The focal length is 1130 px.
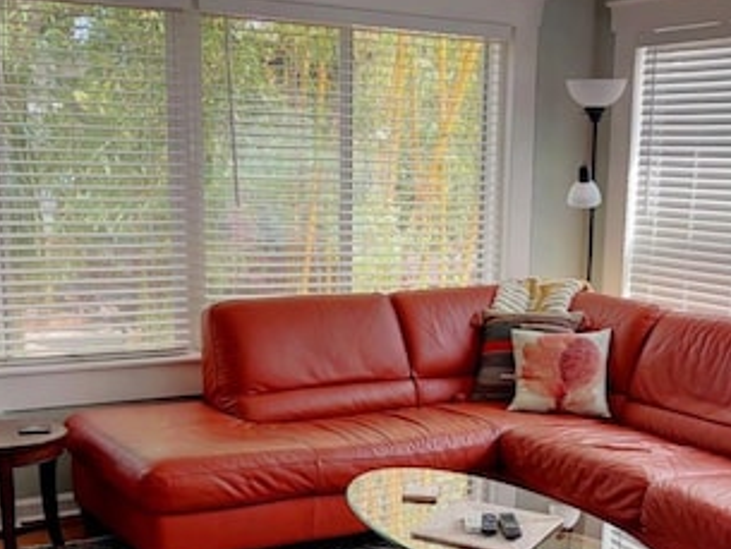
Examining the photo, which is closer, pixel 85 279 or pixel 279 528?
pixel 279 528

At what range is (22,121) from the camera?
14.9 feet

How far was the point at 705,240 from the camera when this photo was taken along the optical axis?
5.17 meters

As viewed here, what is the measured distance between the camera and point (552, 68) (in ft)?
18.6

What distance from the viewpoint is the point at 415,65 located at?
212 inches

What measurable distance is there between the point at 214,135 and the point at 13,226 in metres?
0.91

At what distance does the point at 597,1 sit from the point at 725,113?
103 centimetres

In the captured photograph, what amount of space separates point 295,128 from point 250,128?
0.70 feet

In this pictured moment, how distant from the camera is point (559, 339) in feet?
15.5

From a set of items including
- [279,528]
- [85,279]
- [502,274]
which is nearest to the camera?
[279,528]

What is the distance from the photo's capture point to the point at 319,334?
185 inches

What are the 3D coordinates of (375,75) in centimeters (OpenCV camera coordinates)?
(5, -90, 529)

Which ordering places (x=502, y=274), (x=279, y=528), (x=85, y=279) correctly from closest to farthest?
(x=279, y=528) → (x=85, y=279) → (x=502, y=274)

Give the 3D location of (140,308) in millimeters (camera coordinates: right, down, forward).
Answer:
(-939, 147, 4842)

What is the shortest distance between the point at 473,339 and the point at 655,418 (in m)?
0.94

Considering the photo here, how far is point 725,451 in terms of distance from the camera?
161 inches

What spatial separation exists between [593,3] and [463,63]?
2.56 feet

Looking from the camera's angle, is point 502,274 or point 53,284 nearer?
point 53,284

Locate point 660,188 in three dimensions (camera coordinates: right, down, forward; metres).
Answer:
(1.42, -0.41, 5.42)

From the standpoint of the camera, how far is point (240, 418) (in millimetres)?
4431

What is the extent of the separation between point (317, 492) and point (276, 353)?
2.44 ft

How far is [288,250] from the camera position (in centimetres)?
514

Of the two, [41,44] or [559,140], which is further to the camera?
[559,140]
